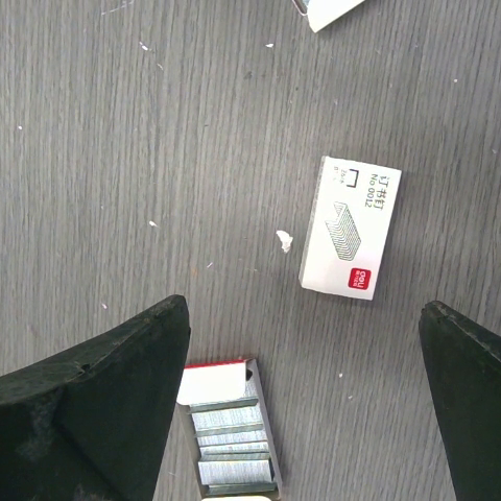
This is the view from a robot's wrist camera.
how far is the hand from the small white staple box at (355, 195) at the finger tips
54 mm
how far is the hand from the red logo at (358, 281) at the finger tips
42 mm
